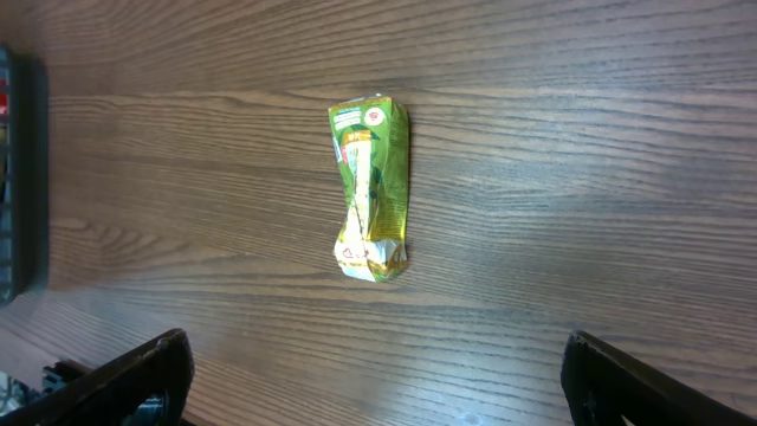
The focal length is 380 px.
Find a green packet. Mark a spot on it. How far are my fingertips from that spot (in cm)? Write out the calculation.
Where the fingertips would meet: pixel (374, 352), depth ≈ 9.5 cm
Green packet: pixel (369, 118), depth ≈ 28.1 cm
Ahead = object depth - fingertip depth = 28.1 - 9.5 = 18.6 cm
Right of the fingertips ≈ -0.4 cm
Down from the fingertips ≈ -10.3 cm
Distance = √(ahead² + right² + down²) = √(18.6² + (-0.4)² + (-10.3)²) = 21.3 cm
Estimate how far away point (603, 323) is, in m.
0.26
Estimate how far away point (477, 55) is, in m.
0.29
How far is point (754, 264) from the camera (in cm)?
23.0
